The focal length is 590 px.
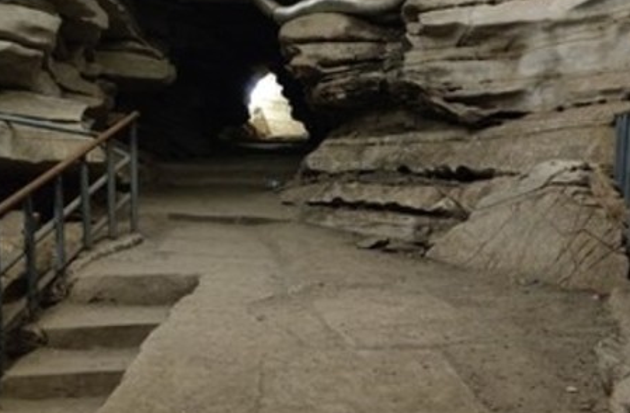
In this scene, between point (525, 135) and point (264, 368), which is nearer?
point (264, 368)

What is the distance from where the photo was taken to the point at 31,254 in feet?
13.0

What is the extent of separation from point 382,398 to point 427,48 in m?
5.06

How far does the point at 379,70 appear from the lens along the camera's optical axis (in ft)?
24.7

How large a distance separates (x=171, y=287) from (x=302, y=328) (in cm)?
137

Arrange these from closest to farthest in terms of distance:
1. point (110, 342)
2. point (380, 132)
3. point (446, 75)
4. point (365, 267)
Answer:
point (110, 342) < point (365, 267) < point (446, 75) < point (380, 132)

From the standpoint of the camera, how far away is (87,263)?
15.5ft

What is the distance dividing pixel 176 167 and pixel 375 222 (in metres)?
5.21

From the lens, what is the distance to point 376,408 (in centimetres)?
243

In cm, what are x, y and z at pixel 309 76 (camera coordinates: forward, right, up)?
(823, -8, 182)

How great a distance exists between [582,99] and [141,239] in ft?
14.0

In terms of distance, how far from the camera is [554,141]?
524 cm

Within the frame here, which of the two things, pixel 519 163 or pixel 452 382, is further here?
pixel 519 163

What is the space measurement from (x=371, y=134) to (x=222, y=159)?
16.8 feet

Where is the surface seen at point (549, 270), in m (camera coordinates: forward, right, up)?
(4.32, 1.70, -0.46)

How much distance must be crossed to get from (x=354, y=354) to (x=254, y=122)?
70.5ft

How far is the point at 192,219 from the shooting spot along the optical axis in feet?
23.5

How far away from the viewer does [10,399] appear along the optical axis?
3405mm

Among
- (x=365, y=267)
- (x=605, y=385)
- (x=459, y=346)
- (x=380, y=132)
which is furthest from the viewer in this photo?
(x=380, y=132)

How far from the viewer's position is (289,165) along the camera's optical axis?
11.1 metres

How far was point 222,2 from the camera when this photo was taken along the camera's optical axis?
1095 centimetres

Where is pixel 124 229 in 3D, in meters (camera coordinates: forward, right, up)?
(5.93, -1.91, -0.23)

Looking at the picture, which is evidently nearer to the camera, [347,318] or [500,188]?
[347,318]
